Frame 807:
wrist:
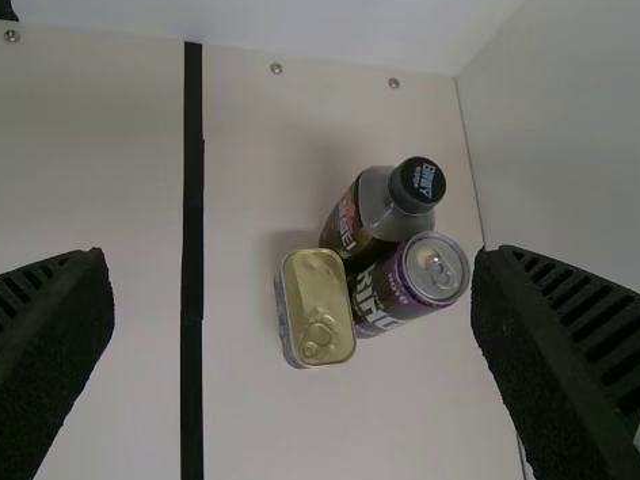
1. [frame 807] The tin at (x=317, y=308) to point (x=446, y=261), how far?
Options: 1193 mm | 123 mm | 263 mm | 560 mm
123 mm
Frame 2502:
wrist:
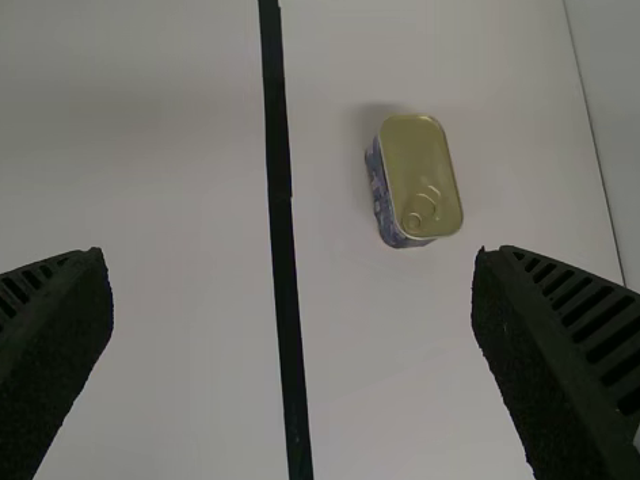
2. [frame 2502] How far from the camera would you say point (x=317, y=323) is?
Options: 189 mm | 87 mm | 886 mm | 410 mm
410 mm
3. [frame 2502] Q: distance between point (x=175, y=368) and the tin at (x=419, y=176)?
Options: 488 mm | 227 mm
227 mm
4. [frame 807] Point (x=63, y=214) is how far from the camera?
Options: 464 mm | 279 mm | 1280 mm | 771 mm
464 mm
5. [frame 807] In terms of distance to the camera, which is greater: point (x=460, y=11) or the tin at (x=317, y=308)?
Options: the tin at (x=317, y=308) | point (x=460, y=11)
point (x=460, y=11)
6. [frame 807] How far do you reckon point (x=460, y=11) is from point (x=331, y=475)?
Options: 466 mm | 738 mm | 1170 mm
466 mm
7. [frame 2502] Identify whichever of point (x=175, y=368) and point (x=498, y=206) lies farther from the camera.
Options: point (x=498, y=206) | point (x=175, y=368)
point (x=498, y=206)
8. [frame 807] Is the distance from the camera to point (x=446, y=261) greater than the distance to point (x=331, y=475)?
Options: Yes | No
No
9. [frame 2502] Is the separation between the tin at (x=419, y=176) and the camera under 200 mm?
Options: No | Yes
No
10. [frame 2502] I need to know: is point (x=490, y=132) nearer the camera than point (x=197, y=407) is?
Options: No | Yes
No
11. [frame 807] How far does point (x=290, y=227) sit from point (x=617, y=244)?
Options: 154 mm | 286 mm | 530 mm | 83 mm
286 mm
